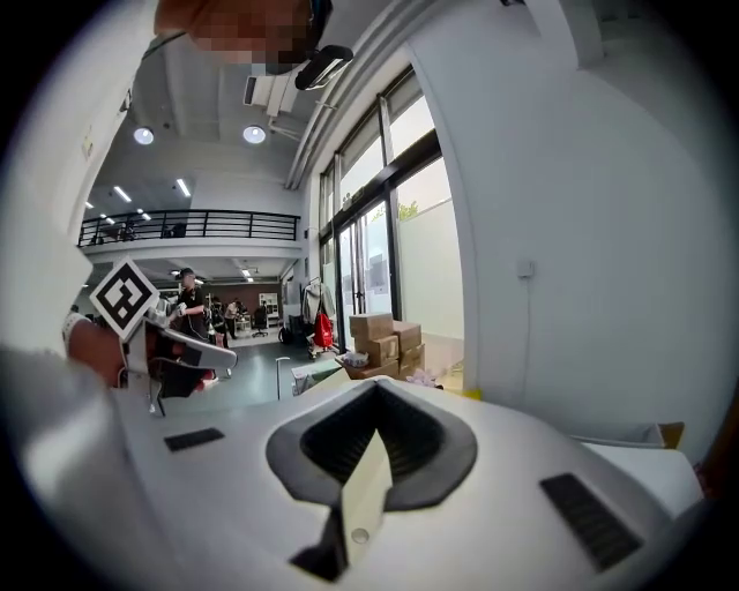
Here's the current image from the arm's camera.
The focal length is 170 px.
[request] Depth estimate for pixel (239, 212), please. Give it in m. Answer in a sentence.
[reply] Seen from the camera, pixel (239, 212) lies at a depth of 3.87 meters.
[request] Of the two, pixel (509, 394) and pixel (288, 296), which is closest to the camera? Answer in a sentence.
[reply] Of pixel (288, 296) and pixel (509, 394), the one nearer the lens is pixel (509, 394).
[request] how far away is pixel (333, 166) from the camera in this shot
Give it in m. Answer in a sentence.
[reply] Looking through the camera, pixel (333, 166) is about 3.62 meters away.
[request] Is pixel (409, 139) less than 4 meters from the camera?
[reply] yes
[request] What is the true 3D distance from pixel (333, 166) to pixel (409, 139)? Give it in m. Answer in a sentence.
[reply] Going straight from pixel (333, 166) to pixel (409, 139) covers 2.63 meters.
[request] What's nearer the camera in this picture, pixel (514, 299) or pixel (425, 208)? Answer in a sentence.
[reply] Between pixel (425, 208) and pixel (514, 299), the nearer to the camera turns out to be pixel (514, 299).
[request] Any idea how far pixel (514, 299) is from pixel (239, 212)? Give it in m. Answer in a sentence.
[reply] In the real scene, pixel (514, 299) and pixel (239, 212) are separated by 5.88 meters, point to point.
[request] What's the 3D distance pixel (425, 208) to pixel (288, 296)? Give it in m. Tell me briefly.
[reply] Straight-line distance, pixel (425, 208) to pixel (288, 296): 4.19 meters.
